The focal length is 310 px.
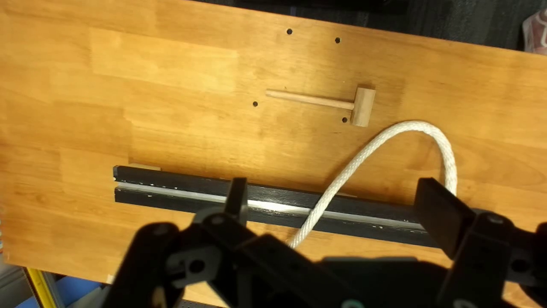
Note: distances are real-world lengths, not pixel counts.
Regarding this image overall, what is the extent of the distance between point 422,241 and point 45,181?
73.9 centimetres

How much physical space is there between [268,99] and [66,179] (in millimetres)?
445

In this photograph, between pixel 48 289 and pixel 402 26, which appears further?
pixel 402 26

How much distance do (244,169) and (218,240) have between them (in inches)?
19.33

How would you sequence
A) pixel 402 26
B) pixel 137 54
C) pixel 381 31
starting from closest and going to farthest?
pixel 381 31, pixel 137 54, pixel 402 26

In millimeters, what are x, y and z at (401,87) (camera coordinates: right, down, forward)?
(212, -114, 527)

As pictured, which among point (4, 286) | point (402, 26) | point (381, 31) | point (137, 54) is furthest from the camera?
point (402, 26)

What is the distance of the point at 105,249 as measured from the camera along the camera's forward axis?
675 millimetres

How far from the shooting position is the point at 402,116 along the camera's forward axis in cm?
53.8

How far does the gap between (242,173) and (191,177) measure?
9.6 cm

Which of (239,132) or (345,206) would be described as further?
(239,132)

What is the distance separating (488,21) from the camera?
1365mm

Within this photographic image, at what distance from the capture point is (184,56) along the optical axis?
548mm

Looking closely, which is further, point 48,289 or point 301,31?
point 48,289

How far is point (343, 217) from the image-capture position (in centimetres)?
54.1

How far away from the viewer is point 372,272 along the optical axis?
9.1 cm

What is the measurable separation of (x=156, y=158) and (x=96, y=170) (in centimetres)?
13.0

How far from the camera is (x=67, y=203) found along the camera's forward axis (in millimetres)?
654

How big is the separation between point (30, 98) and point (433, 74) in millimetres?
731

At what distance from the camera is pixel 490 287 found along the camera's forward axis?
0.244 feet

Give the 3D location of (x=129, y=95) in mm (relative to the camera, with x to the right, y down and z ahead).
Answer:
(-268, -111, 577)

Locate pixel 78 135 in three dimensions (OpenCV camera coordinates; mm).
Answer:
(-382, -38, 610)

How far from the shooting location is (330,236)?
2.011 ft
